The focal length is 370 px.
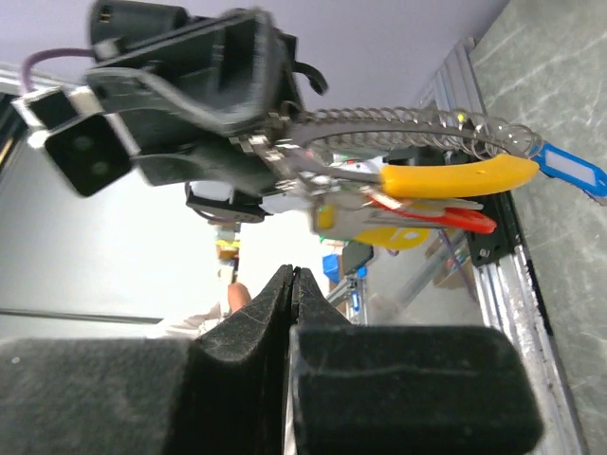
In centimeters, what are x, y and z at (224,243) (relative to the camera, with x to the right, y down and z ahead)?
(-71.4, 15.2, 309.0)

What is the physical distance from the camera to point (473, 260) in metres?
0.525

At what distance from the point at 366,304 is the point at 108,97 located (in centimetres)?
79.8

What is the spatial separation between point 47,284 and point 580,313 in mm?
3103

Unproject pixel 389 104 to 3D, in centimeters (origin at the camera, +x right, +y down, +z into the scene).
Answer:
(16.7, -25.5, 78.9)

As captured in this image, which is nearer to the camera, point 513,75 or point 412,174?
point 412,174

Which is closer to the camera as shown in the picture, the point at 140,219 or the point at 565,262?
the point at 565,262

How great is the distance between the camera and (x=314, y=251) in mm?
3022

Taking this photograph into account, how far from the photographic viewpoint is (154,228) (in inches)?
117.87

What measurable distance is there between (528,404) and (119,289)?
3.092 metres

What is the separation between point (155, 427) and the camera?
29mm

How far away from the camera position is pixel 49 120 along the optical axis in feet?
0.694

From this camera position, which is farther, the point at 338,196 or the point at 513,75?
the point at 513,75

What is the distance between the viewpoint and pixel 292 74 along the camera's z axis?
0.638ft

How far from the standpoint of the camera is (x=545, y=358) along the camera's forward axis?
1.339 ft

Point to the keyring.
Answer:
[569, 169]

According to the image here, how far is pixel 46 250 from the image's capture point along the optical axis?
2.689m

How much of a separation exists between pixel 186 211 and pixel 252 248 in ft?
2.279
